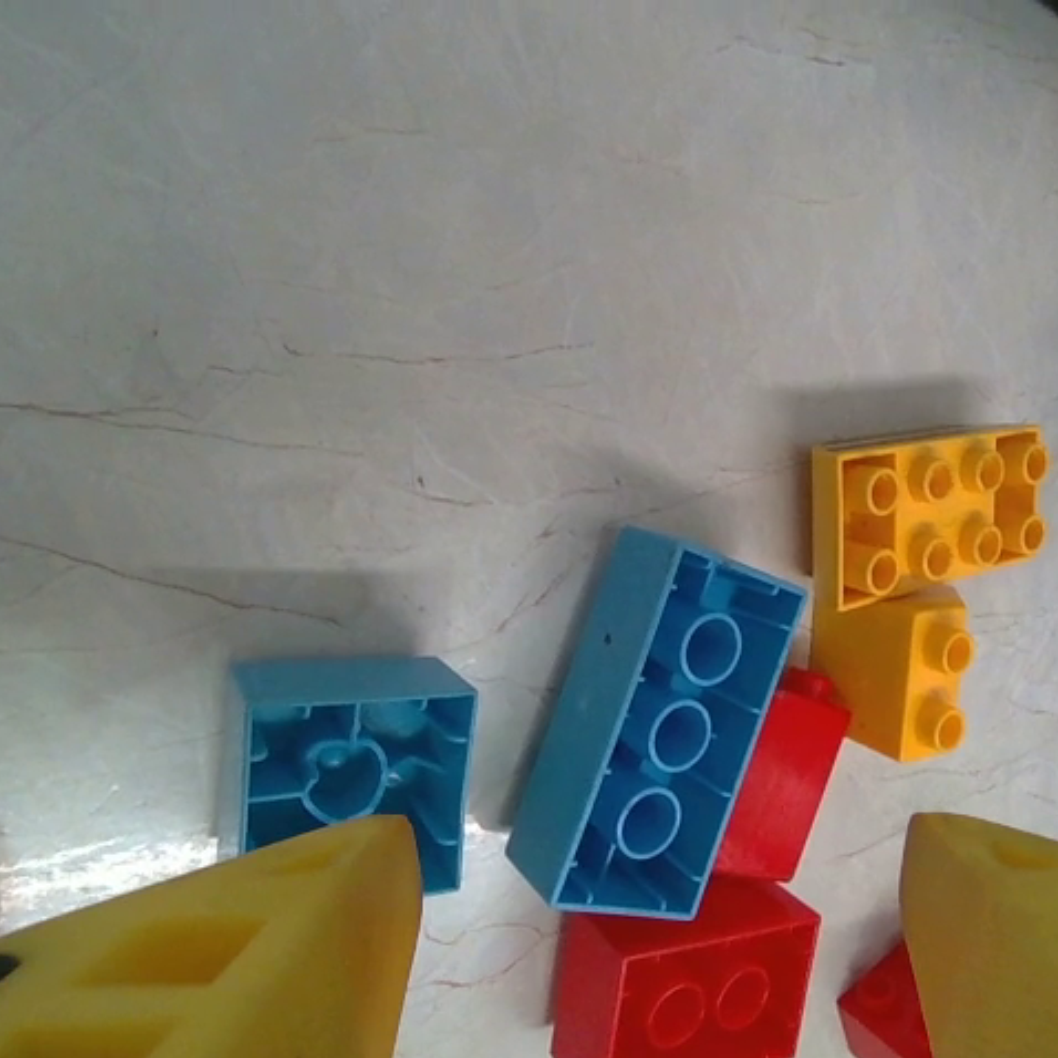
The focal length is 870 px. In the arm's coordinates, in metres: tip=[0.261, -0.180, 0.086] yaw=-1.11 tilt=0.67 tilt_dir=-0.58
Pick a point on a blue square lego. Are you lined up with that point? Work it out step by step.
Blue square lego: pixel (350, 735)
Going straight down, the gripper lands at: (483, 735)
Gap right in the picture ≈ -0.017 m
Gap up in the picture ≈ 0.002 m
Picture right, in the arm's axes = (cos(yaw), sin(yaw)) = (cos(-1.11), sin(-1.11)) = (0.445, -0.896)
Picture up, in the arm's axes = (-sin(yaw), cos(yaw)) = (0.896, 0.445)
Move = gap right × picture right + gap up × picture up = -0.017 × (0.445, -0.896) + 0.002 × (0.896, 0.445) = (-0.006, 0.016) m
Target = tip + move = (0.261, -0.180) + (-0.006, 0.016) = (0.255, -0.164) m
Distance to move = √((-0.006)² + 0.016²) = 0.017 m
Lined up (within 0.02 m)? 0.017 < 0.02, so yes
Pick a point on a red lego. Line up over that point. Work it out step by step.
Red lego: pixel (651, 990)
Going straight down, the gripper lands at: (483, 735)
Gap right in the picture ≈ 0.031 m
Gap up in the picture ≈ -0.056 m
Picture right, in the arm's axes = (cos(yaw), sin(yaw)) = (cos(-1.11), sin(-1.11)) = (0.445, -0.896)
Picture up, in the arm's axes = (-sin(yaw), cos(yaw)) = (0.896, 0.445)
Move = gap right × picture right + gap up × picture up = 0.031 × (0.445, -0.896) + (-0.056) × (0.896, 0.445) = (-0.036, -0.053) m
Target = tip + move = (0.261, -0.180) + (-0.036, -0.053) = (0.225, -0.233) m
Distance to move = √((-0.036)² + (-0.053)²) = 0.064 m
Lined up already (within 0.02 m)? 0.064 ≥ 0.02, so no
